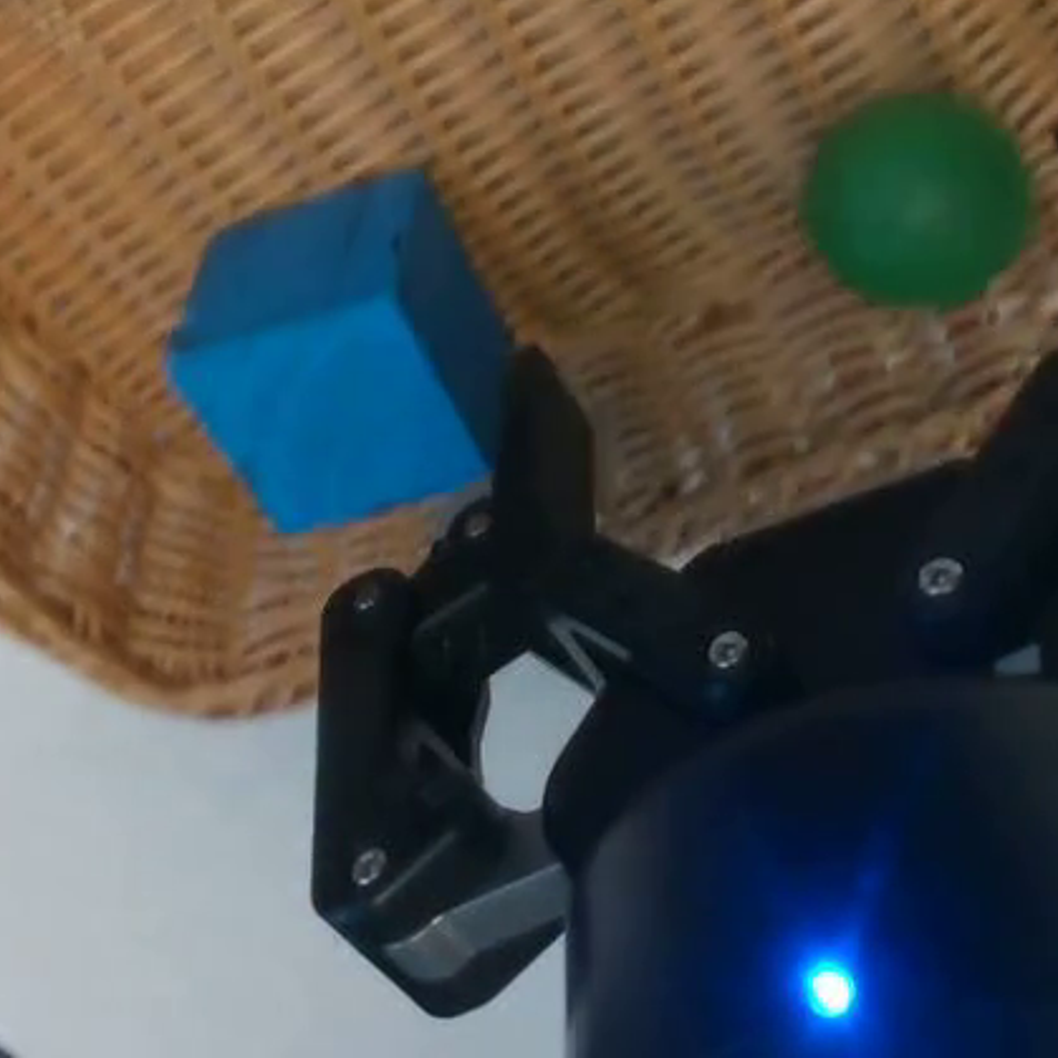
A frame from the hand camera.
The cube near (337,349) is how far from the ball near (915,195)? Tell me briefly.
Close to 4.5 inches.
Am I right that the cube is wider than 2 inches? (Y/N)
Y
